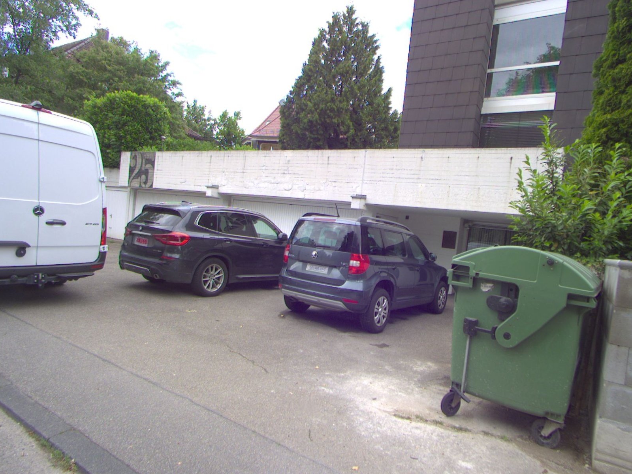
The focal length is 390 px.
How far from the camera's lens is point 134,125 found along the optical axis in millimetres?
15967

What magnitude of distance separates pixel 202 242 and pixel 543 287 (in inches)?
225

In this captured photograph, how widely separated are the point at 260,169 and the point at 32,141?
6.79 metres

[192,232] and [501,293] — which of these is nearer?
[501,293]

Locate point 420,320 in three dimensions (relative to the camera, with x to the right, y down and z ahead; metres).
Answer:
(1.94, 1.48, 7.06)

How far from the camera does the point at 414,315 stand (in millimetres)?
7437

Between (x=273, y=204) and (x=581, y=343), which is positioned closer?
(x=581, y=343)

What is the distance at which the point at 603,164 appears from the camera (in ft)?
14.0

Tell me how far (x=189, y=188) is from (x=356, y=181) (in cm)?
653

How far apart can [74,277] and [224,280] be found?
248 cm

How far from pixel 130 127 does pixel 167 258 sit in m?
11.3

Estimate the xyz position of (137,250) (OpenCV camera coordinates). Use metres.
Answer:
(-3.12, 0.23, 7.05)

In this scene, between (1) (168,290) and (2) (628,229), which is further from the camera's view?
(1) (168,290)

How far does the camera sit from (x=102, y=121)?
16.7 meters

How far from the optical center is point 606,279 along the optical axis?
11.9ft

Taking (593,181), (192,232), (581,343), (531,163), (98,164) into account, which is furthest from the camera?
(192,232)

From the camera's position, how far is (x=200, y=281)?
6.98 meters

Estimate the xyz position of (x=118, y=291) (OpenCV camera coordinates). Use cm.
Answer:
(-347, 93, 709)

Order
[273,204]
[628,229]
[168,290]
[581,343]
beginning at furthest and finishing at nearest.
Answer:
[273,204] → [168,290] → [628,229] → [581,343]

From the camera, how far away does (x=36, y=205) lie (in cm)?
541

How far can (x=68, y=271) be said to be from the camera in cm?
573

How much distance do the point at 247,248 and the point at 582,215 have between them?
579cm

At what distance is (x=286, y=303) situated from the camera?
669cm
